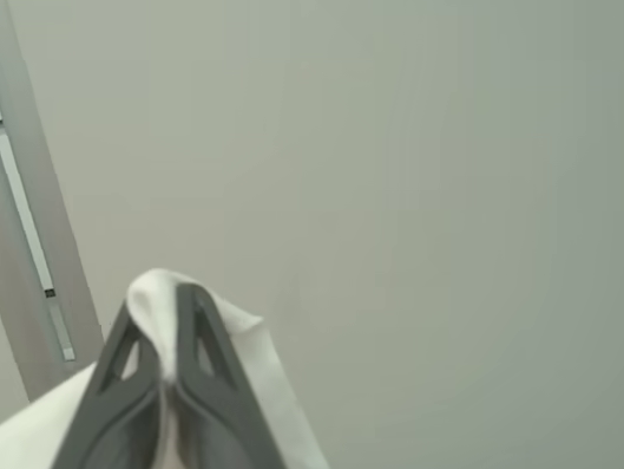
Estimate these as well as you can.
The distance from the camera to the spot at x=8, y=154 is 347 millimetres.
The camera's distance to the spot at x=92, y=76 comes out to 347 millimetres.
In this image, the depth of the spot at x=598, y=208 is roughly 405 millimetres.
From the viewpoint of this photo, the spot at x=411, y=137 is 384 millimetres away.
